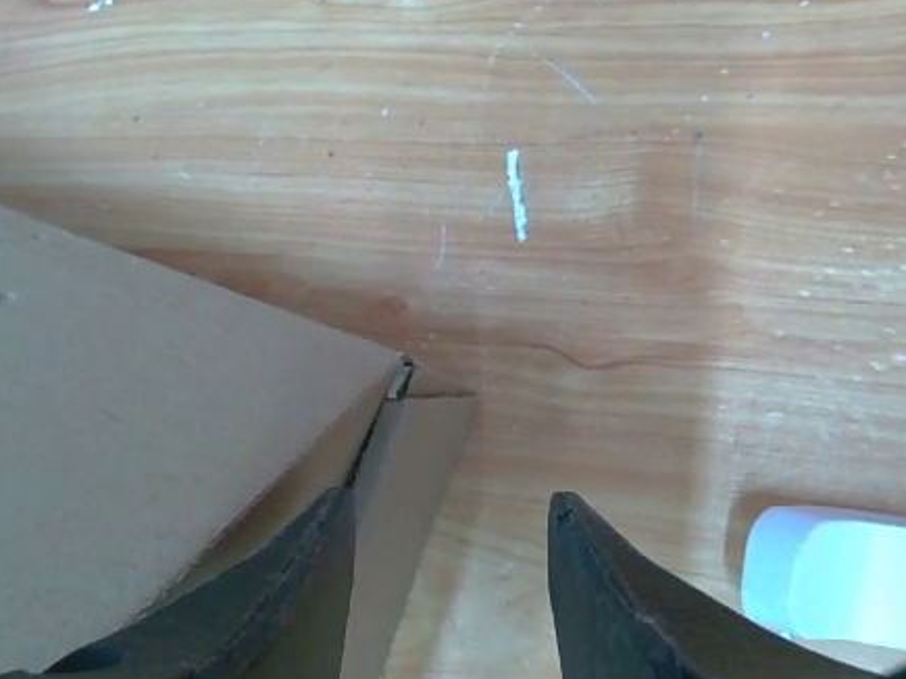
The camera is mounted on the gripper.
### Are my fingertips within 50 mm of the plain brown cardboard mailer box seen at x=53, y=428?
no

